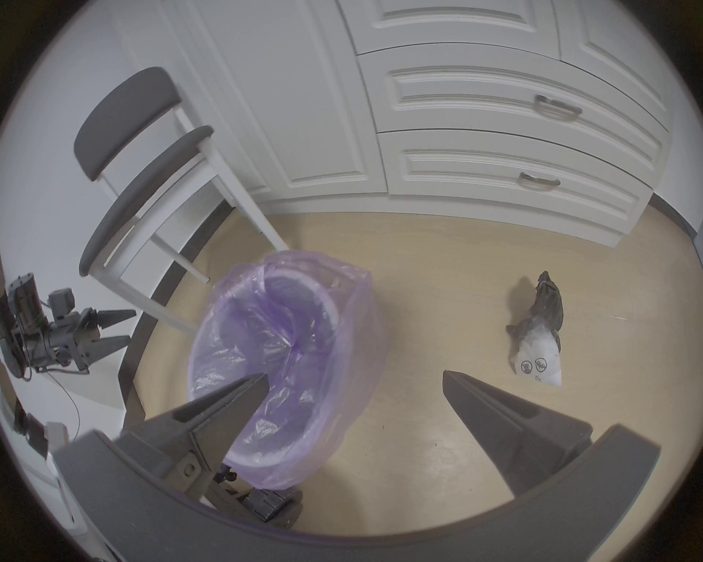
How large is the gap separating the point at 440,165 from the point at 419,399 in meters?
0.522

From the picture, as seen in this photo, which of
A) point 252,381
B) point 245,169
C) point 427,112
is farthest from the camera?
point 245,169

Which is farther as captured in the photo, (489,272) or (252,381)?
(489,272)

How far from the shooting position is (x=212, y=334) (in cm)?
22.5

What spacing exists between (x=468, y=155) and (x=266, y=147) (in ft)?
1.893

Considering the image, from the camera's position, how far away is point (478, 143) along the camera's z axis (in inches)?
12.29

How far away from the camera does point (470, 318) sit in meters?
0.361

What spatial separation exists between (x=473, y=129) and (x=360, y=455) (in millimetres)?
692

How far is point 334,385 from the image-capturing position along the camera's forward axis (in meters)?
0.148

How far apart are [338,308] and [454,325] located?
29.5 centimetres

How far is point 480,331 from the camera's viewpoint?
340 millimetres

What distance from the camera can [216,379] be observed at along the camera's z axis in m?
0.203

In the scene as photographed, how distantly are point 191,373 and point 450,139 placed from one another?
0.629 metres

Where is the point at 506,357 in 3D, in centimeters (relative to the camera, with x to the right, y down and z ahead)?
(30.6, 15.1, 29.5)

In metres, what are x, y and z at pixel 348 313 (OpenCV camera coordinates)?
(-0.003, 0.032, 0.186)

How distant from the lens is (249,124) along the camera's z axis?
1.404ft

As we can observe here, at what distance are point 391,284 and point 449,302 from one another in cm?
14.4

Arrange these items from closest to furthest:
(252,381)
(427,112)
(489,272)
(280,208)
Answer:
1. (252,381)
2. (427,112)
3. (489,272)
4. (280,208)

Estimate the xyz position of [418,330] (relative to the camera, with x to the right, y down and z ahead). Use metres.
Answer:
(0.142, 0.105, 0.384)

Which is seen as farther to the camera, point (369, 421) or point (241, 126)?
point (241, 126)

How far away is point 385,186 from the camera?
0.511 metres

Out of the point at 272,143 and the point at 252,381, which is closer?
the point at 252,381

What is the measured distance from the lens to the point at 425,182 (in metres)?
0.451
